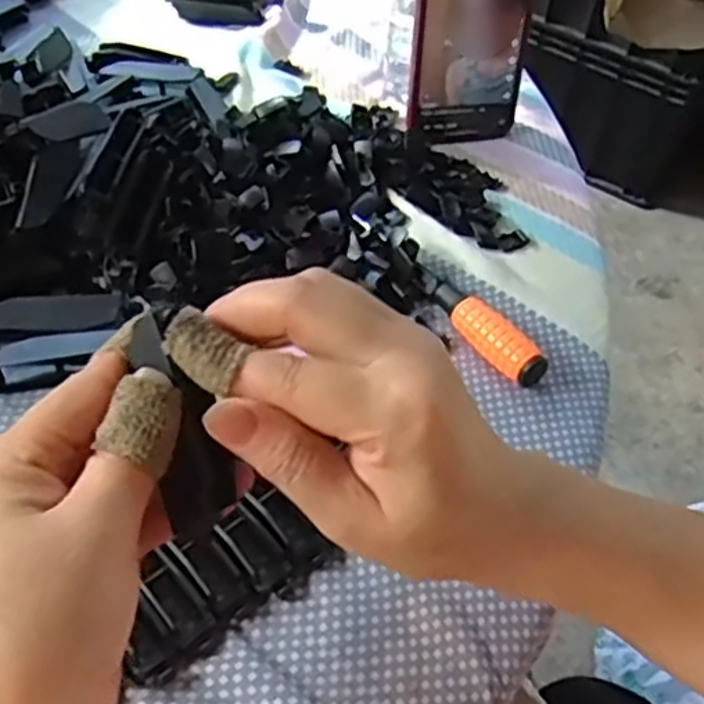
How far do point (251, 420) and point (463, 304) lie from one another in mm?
221

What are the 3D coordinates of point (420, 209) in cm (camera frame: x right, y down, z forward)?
(4.1, -8.5, 49.2)

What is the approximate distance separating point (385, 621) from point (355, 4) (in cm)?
53.8

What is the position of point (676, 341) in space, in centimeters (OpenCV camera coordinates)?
(63.8, -2.1, 160.5)

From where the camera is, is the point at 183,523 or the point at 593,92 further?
the point at 593,92

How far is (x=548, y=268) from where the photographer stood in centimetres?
47.8

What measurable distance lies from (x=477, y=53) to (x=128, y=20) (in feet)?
0.93

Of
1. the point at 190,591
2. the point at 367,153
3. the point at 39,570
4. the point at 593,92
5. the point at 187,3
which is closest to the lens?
the point at 39,570

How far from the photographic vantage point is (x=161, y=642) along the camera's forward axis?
1.026 feet

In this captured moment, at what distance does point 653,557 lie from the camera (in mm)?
292

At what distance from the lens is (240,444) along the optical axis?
238 millimetres

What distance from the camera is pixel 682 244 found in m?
1.83

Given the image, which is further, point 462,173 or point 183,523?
point 462,173

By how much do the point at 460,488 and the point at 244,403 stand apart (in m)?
0.07

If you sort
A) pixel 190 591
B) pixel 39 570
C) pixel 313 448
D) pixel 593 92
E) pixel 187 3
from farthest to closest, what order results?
pixel 593 92 > pixel 187 3 > pixel 190 591 > pixel 313 448 > pixel 39 570

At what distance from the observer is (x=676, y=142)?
1.85 metres

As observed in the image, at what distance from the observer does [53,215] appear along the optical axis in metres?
0.43

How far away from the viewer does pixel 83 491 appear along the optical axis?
0.718 ft

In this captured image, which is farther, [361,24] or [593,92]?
[593,92]

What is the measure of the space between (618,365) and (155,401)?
1.43m

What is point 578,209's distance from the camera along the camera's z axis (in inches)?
20.45

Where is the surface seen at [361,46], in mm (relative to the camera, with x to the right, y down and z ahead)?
(7, -240, 643)

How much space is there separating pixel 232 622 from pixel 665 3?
4.911 feet
